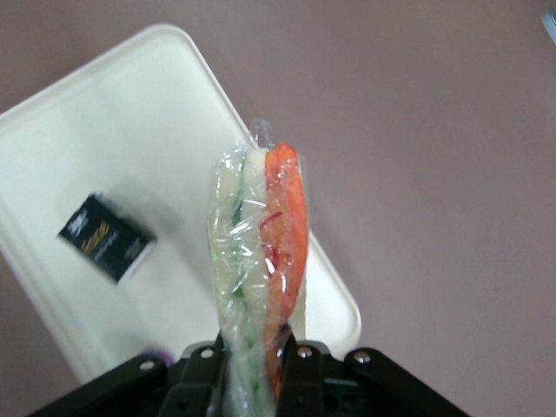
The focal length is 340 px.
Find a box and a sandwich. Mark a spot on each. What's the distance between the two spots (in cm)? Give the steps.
Box: pixel (105, 238), depth ≈ 30.5 cm
Sandwich: pixel (260, 277), depth ≈ 13.6 cm
Offset in the image plane ≈ 15.3 cm
Depth offset = 30.5 - 13.6 = 16.9 cm
Straight-line distance = √(offset in the image plane² + depth offset²) = √(15.3² + 16.9²) = 22.8 cm
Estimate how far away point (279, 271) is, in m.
0.137
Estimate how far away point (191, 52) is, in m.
0.344
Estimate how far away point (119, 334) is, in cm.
33.7
